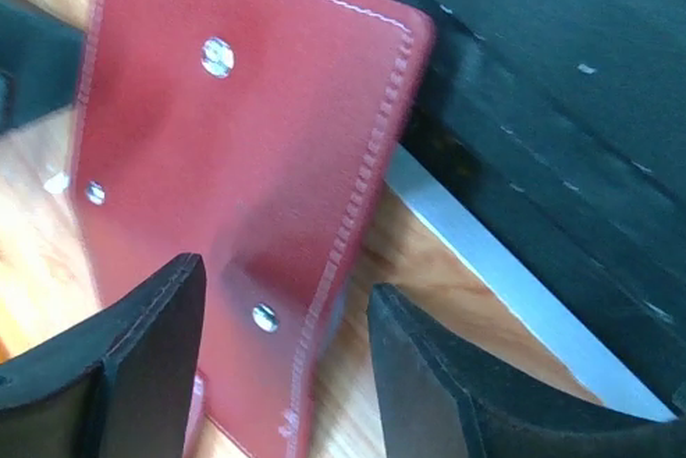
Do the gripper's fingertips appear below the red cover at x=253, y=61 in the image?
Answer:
Yep.
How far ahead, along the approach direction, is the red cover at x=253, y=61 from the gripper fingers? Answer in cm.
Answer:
Something like 3 cm.
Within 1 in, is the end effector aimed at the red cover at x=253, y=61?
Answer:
Nope
